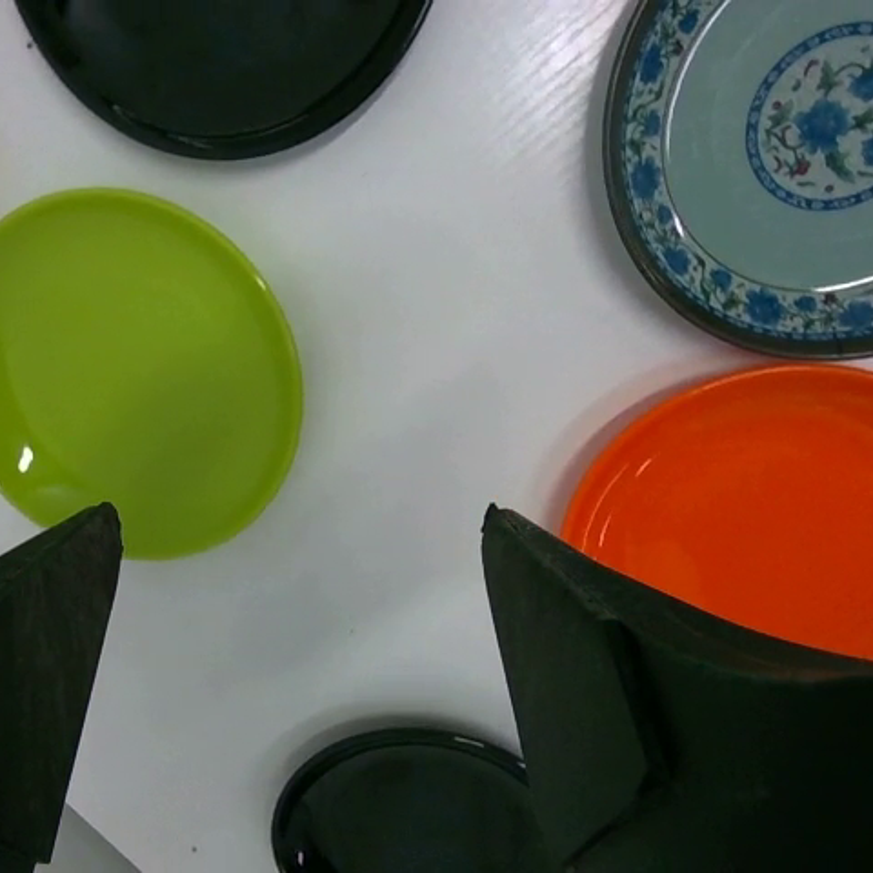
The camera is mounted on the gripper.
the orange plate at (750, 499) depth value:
262 mm.
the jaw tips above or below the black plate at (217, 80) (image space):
Below.
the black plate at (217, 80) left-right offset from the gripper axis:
31 mm to the left.
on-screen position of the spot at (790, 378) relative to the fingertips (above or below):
Above.
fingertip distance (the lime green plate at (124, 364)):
166 mm.
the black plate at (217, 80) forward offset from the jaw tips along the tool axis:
168 mm.
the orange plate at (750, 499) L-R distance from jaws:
163 mm to the right.
